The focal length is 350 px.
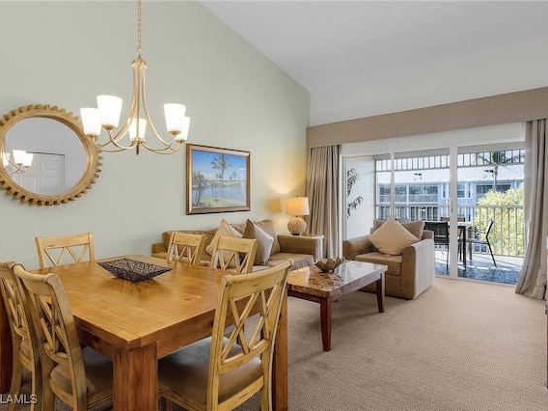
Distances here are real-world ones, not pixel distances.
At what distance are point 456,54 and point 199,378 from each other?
4.91m

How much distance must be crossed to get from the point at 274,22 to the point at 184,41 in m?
1.13

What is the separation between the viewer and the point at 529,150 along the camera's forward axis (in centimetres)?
414

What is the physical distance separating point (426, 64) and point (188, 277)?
14.8ft

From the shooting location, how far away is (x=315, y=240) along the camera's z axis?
4542 millimetres

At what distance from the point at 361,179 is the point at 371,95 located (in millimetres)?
1349

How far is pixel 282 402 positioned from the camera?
6.19 feet

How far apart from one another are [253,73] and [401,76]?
7.12ft

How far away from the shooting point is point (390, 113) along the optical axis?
513cm

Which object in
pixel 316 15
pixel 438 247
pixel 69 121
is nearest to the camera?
pixel 69 121

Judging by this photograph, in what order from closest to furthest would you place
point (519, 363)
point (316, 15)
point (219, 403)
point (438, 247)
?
point (219, 403), point (519, 363), point (316, 15), point (438, 247)

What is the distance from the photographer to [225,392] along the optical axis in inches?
55.5

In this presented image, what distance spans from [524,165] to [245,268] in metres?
3.92

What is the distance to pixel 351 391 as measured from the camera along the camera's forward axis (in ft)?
6.97

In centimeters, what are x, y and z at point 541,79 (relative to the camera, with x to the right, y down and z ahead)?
(317, -149, 405)

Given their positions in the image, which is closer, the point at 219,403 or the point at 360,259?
the point at 219,403

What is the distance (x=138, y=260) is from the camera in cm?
258

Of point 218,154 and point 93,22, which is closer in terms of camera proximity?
point 93,22

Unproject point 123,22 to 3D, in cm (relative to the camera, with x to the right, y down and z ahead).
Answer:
(-149, -181, 346)

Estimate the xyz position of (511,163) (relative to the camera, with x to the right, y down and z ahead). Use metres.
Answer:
(3.14, -0.55, 4.53)

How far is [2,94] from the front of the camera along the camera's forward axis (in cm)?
272

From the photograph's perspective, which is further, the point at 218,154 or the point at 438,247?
the point at 438,247

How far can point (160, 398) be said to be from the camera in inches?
81.0
